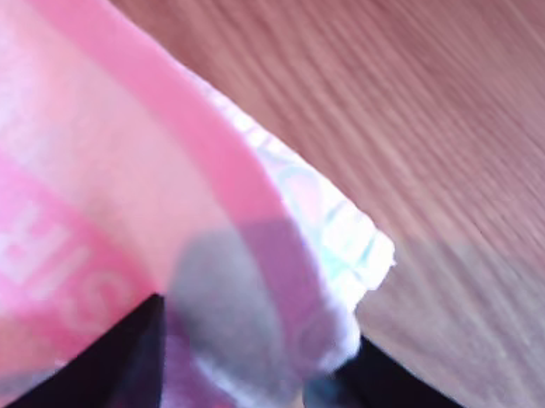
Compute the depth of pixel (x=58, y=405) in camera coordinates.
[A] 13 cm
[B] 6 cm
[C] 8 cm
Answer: C
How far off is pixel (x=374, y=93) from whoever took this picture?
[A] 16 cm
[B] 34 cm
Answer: A
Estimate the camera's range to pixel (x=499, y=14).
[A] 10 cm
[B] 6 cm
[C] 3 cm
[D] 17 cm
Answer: D
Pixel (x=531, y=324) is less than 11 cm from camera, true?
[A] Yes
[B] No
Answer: B
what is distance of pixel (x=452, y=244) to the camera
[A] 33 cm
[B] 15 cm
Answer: B
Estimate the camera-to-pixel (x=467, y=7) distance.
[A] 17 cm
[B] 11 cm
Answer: A
